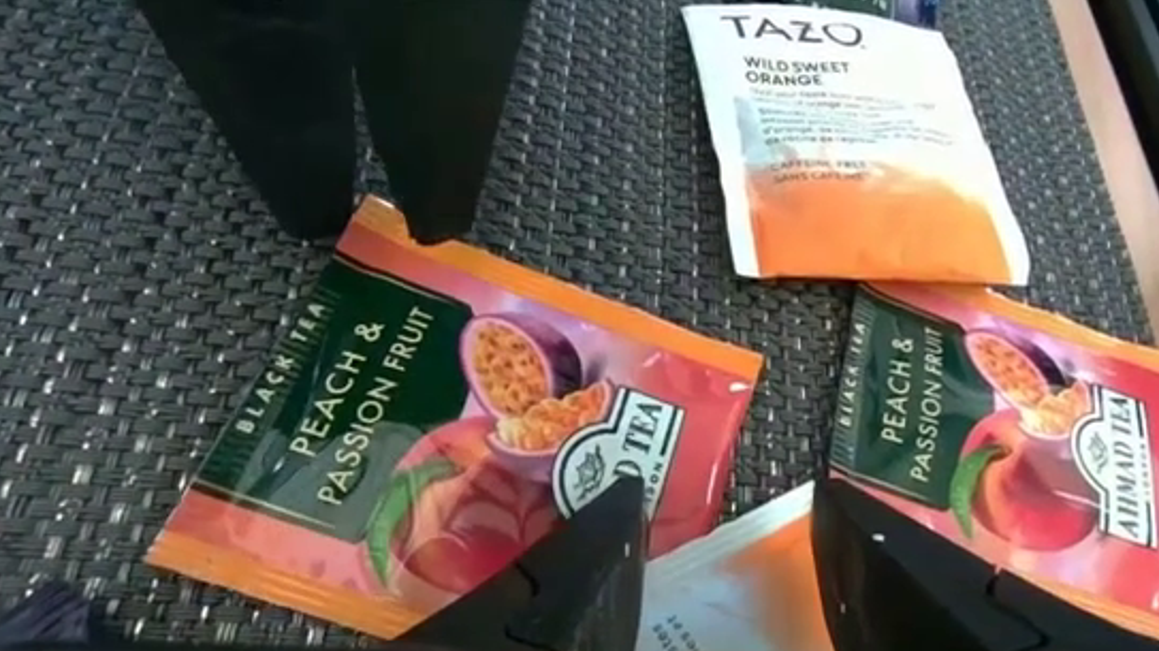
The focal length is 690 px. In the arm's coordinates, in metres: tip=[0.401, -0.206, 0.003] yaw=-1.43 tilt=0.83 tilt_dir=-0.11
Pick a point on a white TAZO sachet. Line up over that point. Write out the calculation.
White TAZO sachet: pixel (863, 186)
Where the gripper would land: (709, 507)
Gap right in the image ≈ 0.034 m
Gap up in the image ≈ 0.067 m
Image right, in the arm's axes = (cos(yaw), sin(yaw)) = (cos(-1.43), sin(-1.43)) = (0.140, -0.990)
Image up, in the arm's axes = (-sin(yaw), cos(yaw)) = (0.990, 0.140)
Move = gap right * image right + gap up * image up = 0.034 * (0.140, -0.990) + 0.067 * (0.990, 0.140) = (0.071, -0.024) m
Target = tip + move = (0.401, -0.206) + (0.071, -0.024) = (0.472, -0.230) m
Distance to move = sqrt(0.071^2 + (-0.024)^2) = 0.075 m
Lined up to begin with (within 0.02 m)? 0.075 >= 0.02, so no
